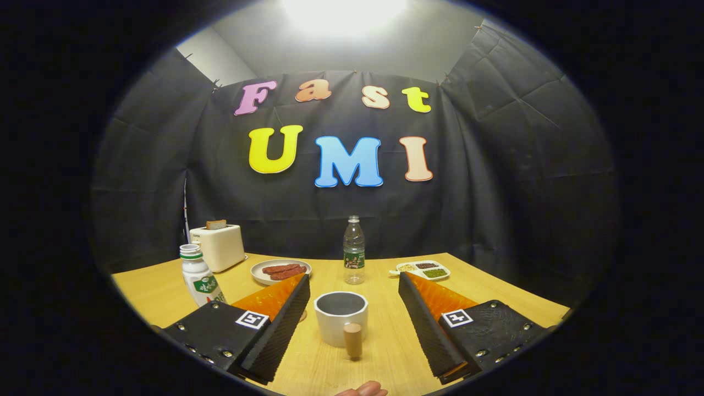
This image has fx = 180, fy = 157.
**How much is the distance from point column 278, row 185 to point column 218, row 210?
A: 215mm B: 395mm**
B: 395mm

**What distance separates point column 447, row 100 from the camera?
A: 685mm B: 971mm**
B: 971mm

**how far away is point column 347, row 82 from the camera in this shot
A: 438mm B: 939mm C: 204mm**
B: 939mm

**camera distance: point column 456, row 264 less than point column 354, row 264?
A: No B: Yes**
A: No

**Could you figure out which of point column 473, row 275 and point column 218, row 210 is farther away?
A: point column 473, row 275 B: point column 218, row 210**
B: point column 218, row 210

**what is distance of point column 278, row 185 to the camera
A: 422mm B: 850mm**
B: 850mm

